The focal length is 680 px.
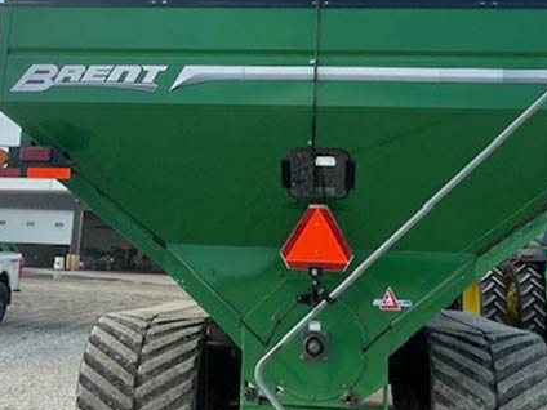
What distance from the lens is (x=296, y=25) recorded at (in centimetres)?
363

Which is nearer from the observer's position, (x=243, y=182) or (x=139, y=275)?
(x=243, y=182)

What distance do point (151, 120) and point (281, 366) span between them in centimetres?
159

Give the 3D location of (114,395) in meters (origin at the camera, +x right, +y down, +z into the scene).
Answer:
(-0.98, 1.16, 4.30)

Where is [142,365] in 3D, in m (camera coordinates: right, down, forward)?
(-0.82, 1.00, 4.37)

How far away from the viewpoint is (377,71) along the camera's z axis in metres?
3.59

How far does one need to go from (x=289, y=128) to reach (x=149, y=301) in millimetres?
17634

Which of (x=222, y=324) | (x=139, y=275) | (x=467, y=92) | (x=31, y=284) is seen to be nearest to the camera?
(x=467, y=92)

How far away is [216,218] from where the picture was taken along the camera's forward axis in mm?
4131

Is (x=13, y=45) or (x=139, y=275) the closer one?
(x=13, y=45)

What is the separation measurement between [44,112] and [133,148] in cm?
54

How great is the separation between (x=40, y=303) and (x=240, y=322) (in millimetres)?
14849

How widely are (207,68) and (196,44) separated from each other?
0.15 metres

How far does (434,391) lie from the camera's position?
427cm

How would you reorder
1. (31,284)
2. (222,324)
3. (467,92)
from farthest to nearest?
(31,284)
(222,324)
(467,92)

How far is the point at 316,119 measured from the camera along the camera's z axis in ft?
11.9

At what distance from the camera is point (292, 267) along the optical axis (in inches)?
150

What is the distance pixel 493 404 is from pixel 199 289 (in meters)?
1.87

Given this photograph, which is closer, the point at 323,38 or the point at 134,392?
the point at 323,38

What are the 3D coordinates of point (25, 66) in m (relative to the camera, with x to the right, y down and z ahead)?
(-1.40, -0.78, 3.75)

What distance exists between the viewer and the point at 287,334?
3.89 metres

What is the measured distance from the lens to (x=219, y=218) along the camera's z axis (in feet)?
13.5

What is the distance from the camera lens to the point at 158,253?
4.38 meters
